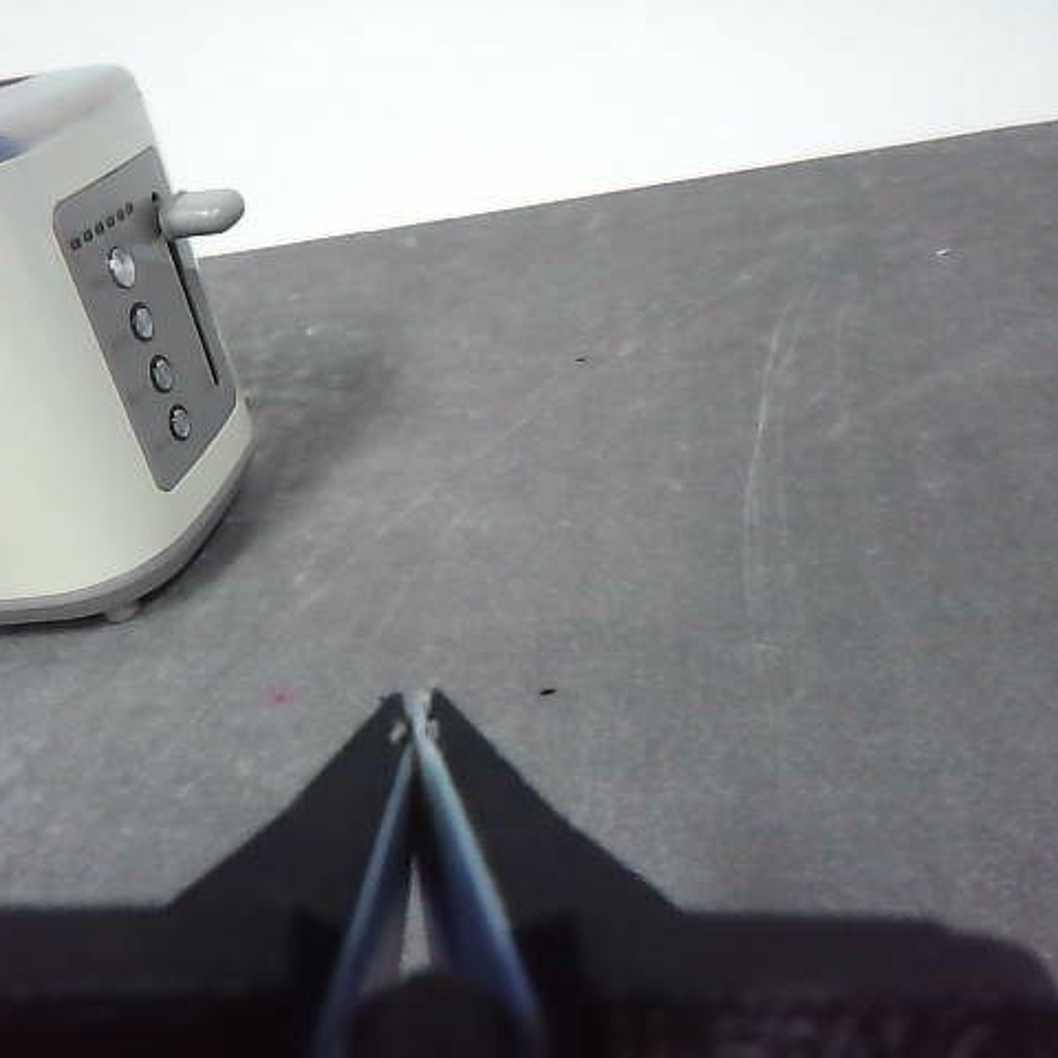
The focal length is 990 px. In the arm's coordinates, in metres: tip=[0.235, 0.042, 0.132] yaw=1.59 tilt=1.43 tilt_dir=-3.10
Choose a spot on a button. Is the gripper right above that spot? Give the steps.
Button: at (122, 267)
Where the gripper would land: below the picture
Offset right in the picture ≈ -0.105 m
Offset up in the picture ≈ 0.265 m
Picture right, in the arm's axes = (cos(yaw), sin(yaw)) = (cos(1.59), sin(1.59)) = (-0.019, 1.000)
Picture up, in the arm's axes = (-sin(yaw), cos(yaw)) = (-1.000, -0.019)
Move = offset right * picture right + offset up * picture up = -0.105 * (-0.019, 1.000) + 0.265 * (-1.000, -0.019) = (-0.263, -0.110) m
Target = tip + move = (0.235, 0.042) + (-0.263, -0.110) = (-0.028, -0.068) m
Length of the move = sqrt((-0.263)^2 + (-0.110)^2) = 0.285 m
Lined up (within 0.02 m)? 0.285 >= 0.02, so no
